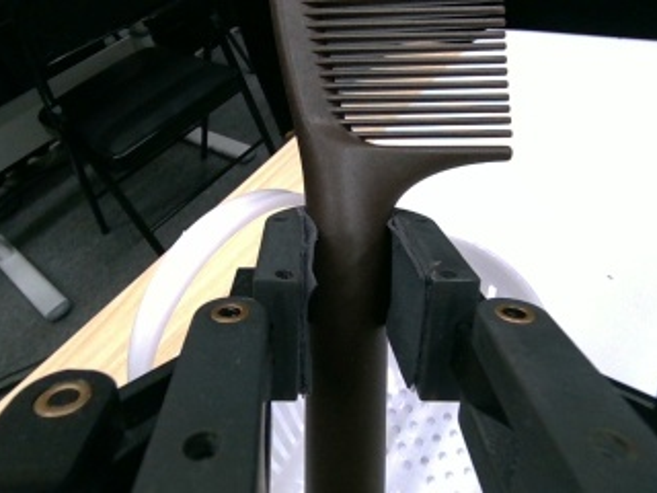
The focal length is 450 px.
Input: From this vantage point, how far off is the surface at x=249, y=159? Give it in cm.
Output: 143.0 centimeters.
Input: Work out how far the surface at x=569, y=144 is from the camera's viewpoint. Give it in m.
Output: 0.327 meters.
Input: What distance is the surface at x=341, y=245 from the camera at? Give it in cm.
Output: 9.9 centimeters.
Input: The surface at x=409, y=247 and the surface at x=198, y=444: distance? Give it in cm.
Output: 5.5 centimeters.
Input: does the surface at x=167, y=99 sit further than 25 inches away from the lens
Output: Yes.
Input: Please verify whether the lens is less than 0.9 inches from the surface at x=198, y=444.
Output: No.
